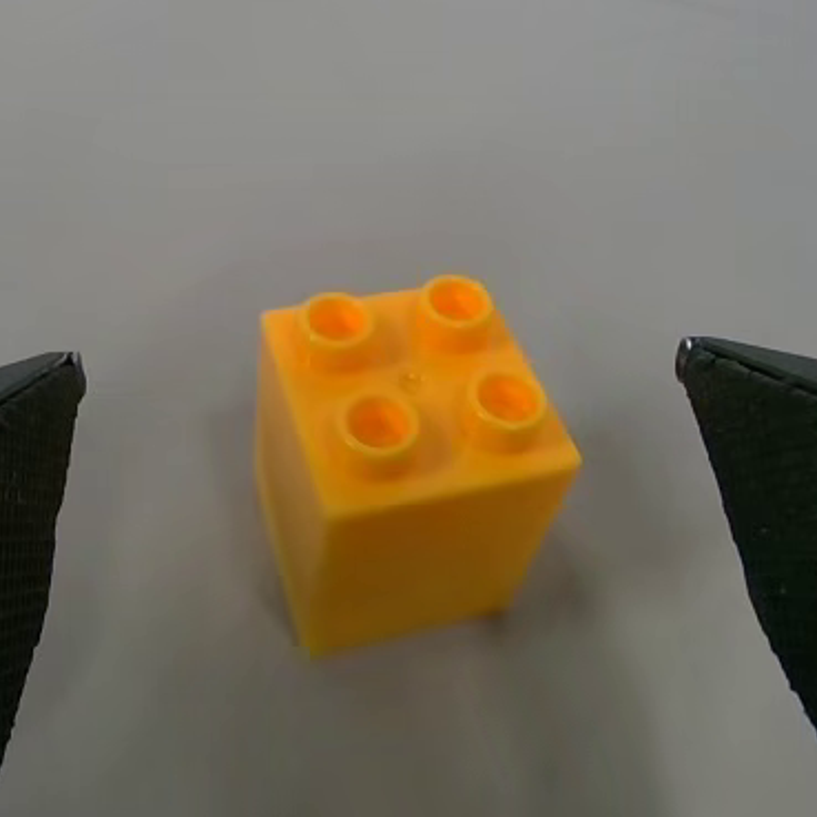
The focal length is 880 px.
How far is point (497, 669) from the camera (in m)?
0.117
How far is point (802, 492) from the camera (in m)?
0.078
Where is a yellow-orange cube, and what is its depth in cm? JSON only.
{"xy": [415, 450], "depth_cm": 9.9}
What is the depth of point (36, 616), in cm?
8.3
